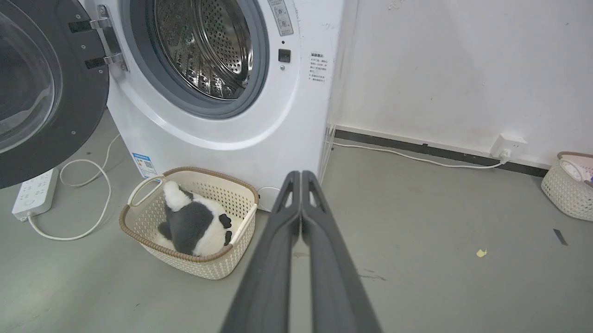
The photo places the spot at pixel x=499, y=138 at a depth of 87.8 cm.
The photo places the spot at pixel x=106, y=136 at a depth of 104.6 cm.
The photo places the spot at pixel x=491, y=218 at a depth of 75.2 cm.
The photo places the spot at pixel x=496, y=303 at a depth of 54.2 cm.
The photo places the spot at pixel x=272, y=168 at a depth of 57.7 cm.
The photo places the spot at pixel x=237, y=192 at a depth of 64.1 cm.
The scene depth at the spot at pixel x=214, y=137 is 59.2 cm.
The spot at pixel x=499, y=138 lies at a distance from the spot at pixel x=237, y=192 of about 101.8 cm.
